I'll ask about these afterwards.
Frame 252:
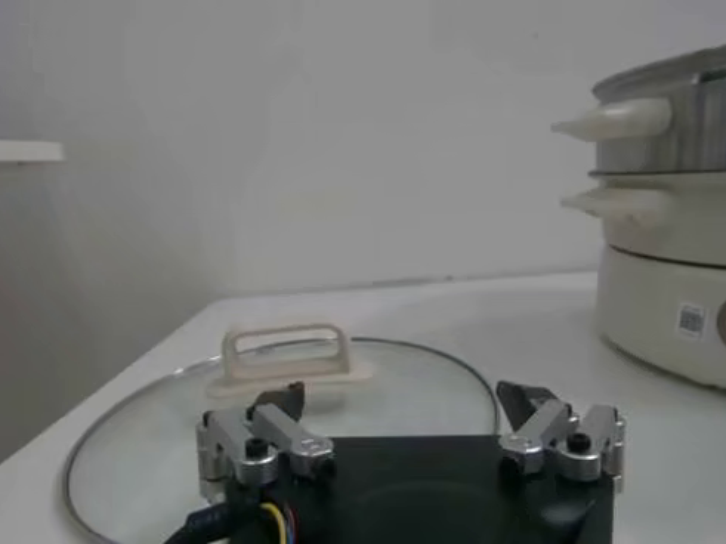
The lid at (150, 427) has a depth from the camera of 34.2 centimetres.
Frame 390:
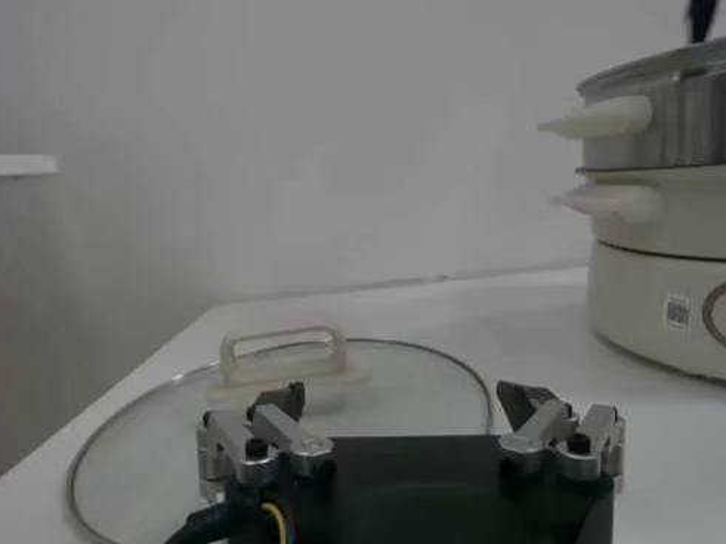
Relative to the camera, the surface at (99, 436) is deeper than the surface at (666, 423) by 6.4 centimetres.
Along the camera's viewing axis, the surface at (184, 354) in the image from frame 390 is 52.0 centimetres out.
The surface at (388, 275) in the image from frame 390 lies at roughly 70.6 centimetres from the camera.
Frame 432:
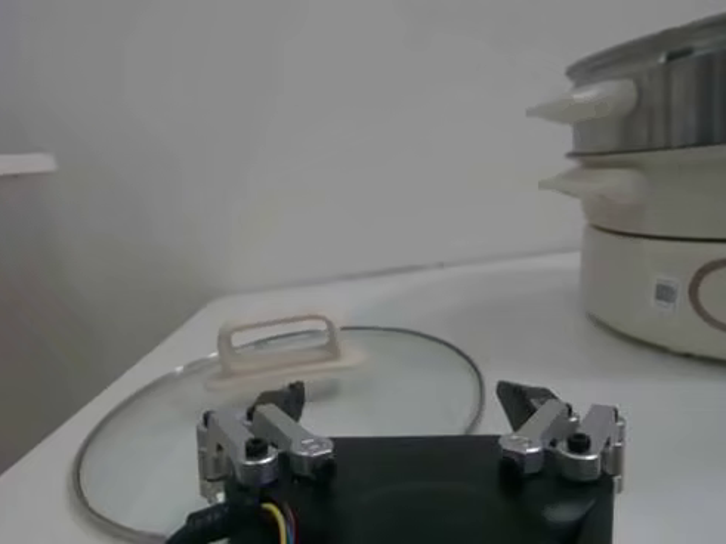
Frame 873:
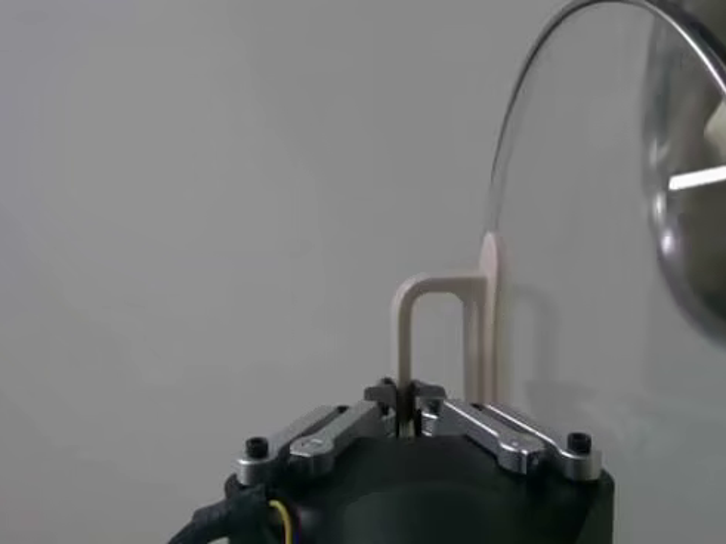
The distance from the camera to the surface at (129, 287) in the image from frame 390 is 71.1 centimetres.
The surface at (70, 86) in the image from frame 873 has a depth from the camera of 71.7 centimetres.
